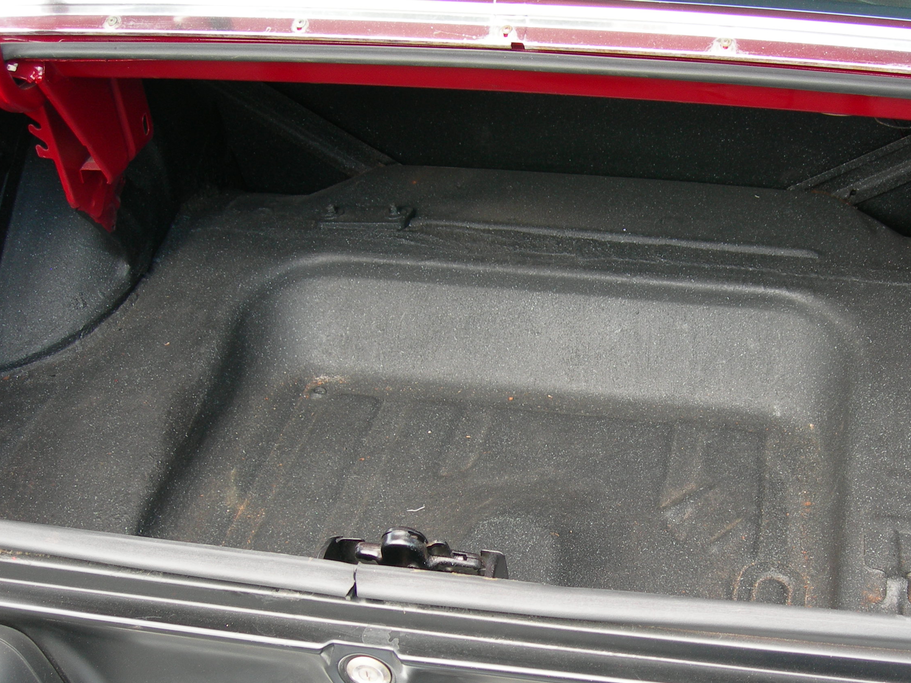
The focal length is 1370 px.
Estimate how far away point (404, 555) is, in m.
1.014
